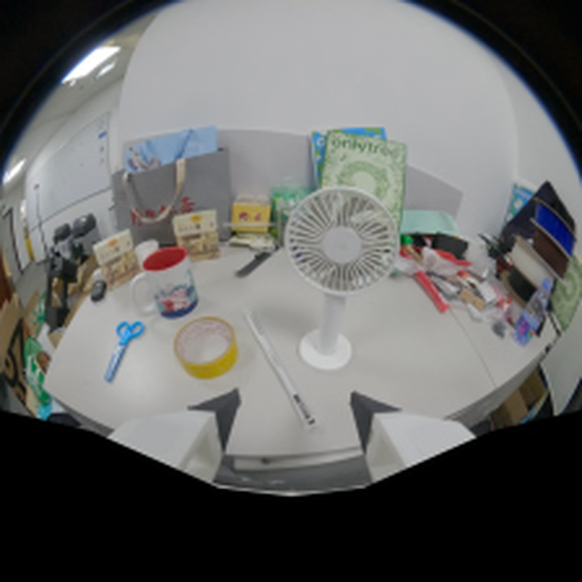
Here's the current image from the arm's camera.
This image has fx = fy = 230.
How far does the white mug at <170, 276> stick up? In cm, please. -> 9.2 cm
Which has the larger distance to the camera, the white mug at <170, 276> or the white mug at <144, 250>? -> the white mug at <144, 250>
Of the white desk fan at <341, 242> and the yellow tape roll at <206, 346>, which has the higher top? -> the white desk fan
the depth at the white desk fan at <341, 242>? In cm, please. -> 19.7 cm
